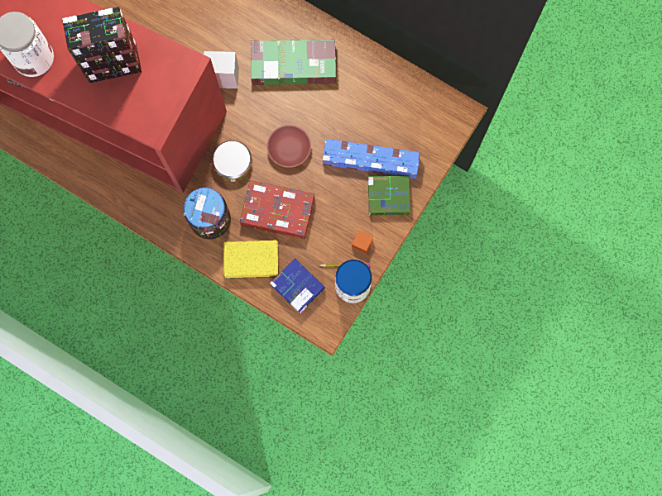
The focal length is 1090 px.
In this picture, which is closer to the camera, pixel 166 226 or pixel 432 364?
pixel 166 226

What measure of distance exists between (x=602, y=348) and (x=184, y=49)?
1.518 meters

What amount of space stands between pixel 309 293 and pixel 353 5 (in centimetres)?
67.9

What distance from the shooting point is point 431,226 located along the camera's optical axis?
3.051 m

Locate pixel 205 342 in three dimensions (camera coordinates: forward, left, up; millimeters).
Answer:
(2989, 343, -259)

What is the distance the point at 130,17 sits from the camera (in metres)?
2.422

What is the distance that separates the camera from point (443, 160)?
2.356 m

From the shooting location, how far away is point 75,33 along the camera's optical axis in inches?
74.48

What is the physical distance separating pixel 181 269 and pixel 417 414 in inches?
29.98

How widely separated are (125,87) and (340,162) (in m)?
0.499

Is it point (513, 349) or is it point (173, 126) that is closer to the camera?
point (173, 126)

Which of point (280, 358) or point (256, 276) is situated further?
point (280, 358)

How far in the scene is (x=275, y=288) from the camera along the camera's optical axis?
2.273m

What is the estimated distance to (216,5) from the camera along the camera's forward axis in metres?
2.428

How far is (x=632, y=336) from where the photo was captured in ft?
9.808

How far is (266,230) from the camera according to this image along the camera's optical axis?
7.613 feet

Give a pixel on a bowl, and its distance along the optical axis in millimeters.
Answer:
(289, 145), 2360 millimeters

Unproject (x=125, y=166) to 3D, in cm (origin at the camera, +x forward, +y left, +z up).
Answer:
(235.5, 44.4, 17.6)
